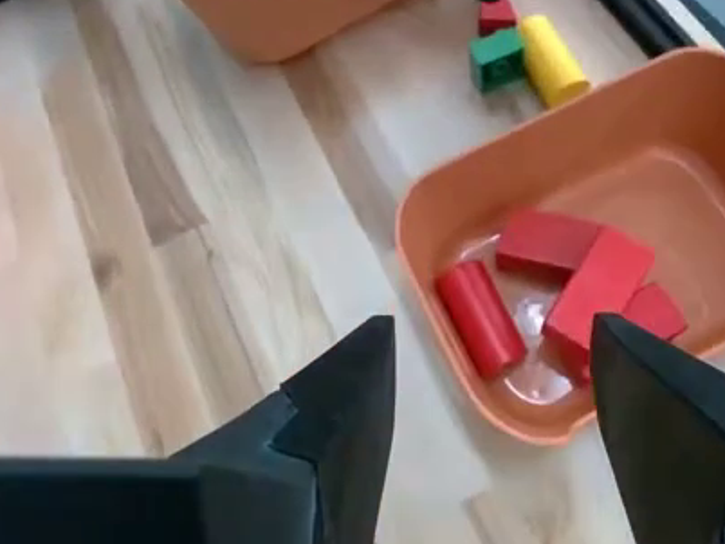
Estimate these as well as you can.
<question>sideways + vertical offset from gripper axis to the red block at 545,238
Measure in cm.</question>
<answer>Move 5.3 cm to the right and 5.7 cm down.</answer>
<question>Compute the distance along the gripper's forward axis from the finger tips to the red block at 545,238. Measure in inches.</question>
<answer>About 8.4 in, forward only.</answer>
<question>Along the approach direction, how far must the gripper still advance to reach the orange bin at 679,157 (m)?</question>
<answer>Approx. 0.262 m.</answer>
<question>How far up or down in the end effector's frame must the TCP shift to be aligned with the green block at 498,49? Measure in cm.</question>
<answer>It's 4.1 cm up in the gripper's frame.</answer>
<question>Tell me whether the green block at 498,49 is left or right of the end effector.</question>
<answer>Looks like right.</answer>
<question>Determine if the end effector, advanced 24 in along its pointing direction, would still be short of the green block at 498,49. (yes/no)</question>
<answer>no</answer>
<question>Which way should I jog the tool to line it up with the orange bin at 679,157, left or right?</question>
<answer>Right, I think.</answer>
